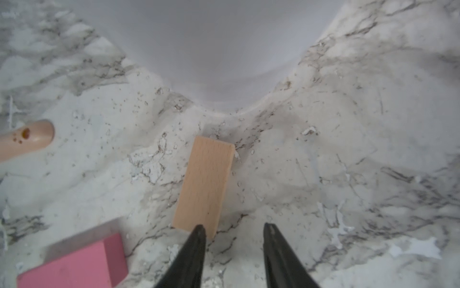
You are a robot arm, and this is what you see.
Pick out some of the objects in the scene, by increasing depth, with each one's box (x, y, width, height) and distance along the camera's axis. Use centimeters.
1. pink block: [17, 234, 111, 54]; 10.2 cm
2. wooden block: [172, 136, 63, 103]; 10.4 cm

